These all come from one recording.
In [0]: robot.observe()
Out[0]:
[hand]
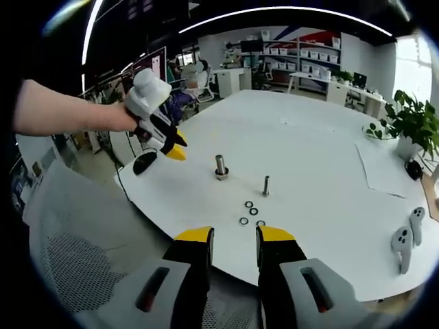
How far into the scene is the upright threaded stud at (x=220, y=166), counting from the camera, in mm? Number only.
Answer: 357
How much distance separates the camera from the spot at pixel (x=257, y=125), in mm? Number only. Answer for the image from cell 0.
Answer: 591
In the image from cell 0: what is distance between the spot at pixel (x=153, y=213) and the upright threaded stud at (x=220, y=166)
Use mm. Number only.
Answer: 211
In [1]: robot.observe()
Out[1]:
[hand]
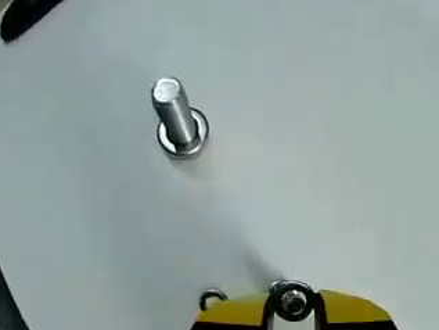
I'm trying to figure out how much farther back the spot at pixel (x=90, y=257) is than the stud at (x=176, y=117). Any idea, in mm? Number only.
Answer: 27
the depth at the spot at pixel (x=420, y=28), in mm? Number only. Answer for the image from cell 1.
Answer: 245
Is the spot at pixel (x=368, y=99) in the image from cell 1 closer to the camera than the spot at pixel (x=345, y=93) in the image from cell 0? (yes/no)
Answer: yes
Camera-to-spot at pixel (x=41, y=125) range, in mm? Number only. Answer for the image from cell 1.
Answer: 235
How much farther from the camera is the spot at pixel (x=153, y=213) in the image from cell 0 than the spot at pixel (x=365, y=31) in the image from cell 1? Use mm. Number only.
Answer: 71
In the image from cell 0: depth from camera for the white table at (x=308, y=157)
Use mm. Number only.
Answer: 405
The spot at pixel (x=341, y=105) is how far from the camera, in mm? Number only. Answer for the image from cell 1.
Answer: 216
